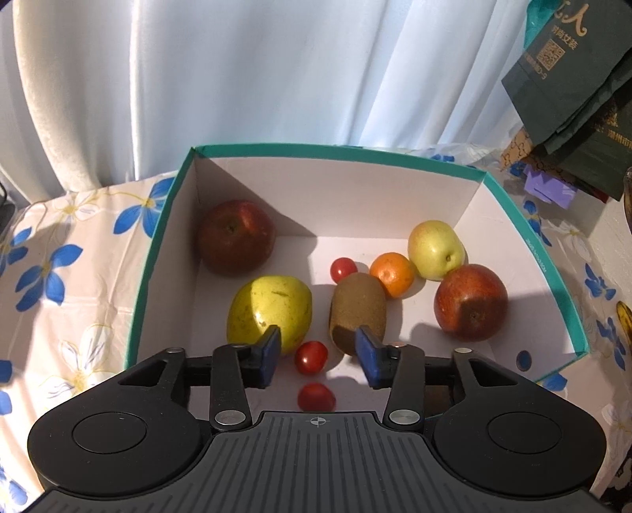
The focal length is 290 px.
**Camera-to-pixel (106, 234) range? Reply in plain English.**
The distance between the lens and pixel (106, 234) is 27.4 centimeters.

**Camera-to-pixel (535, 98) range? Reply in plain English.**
The distance between the lens and pixel (535, 98) is 27.0 centimeters.

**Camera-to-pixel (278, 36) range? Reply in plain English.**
The distance between the lens and pixel (278, 36) is 27.4 centimeters.

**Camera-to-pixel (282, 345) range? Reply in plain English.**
The distance between the lens and pixel (282, 345) is 19.0 centimeters.

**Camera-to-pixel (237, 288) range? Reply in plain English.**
The distance between the lens and pixel (237, 288) is 25.8 centimeters.

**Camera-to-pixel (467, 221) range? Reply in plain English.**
The distance between the lens and pixel (467, 221) is 29.6 centimeters.

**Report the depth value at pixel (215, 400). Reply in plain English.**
Pixel (215, 400) appears at a camera distance of 6.6 centimeters.

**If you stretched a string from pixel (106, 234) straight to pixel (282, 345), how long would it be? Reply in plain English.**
Taking depth into account, pixel (106, 234) and pixel (282, 345) are 24.8 centimeters apart.

